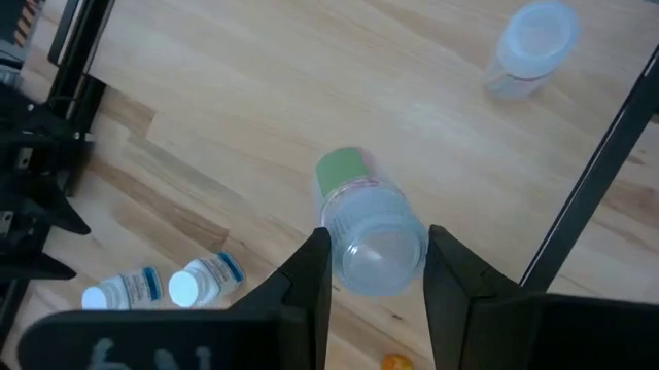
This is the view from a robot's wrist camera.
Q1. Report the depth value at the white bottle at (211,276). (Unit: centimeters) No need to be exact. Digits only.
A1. 37

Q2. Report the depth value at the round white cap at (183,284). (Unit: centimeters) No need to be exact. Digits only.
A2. 35

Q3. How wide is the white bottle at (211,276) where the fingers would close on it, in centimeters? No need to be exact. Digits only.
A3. 5

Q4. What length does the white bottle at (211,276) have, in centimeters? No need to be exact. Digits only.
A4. 8

